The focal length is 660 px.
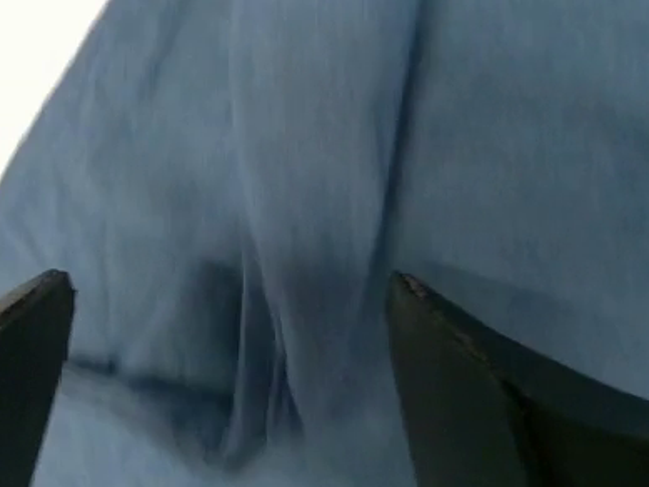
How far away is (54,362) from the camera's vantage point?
0.134 meters

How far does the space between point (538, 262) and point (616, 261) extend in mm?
19

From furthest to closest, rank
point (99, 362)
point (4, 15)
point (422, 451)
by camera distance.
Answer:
point (99, 362)
point (4, 15)
point (422, 451)

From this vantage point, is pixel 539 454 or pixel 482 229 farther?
pixel 482 229

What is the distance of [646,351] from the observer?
181mm

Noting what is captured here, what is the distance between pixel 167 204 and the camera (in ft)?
0.683

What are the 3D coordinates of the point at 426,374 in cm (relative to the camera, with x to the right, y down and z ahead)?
(1.8, 2.3, 12.1)

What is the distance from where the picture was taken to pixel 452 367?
0.105m

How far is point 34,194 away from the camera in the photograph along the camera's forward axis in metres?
0.222

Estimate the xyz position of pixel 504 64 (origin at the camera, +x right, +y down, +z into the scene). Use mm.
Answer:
(45, -45, 169)

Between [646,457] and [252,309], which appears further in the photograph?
[252,309]

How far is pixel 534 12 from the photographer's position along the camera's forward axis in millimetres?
163

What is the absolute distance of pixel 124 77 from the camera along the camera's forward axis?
0.198m

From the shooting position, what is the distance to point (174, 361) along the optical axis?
22.5cm

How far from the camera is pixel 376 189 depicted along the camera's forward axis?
18.0 centimetres

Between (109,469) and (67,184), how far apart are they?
4.52 inches

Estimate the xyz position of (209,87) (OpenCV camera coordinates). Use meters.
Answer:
(-0.034, -0.047, 0.192)

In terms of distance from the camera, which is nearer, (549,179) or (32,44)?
(549,179)

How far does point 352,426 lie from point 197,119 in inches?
4.28

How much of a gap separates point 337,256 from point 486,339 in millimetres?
85

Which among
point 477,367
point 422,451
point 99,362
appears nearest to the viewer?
point 477,367

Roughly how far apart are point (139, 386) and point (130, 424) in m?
0.018

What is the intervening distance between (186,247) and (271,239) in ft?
0.120
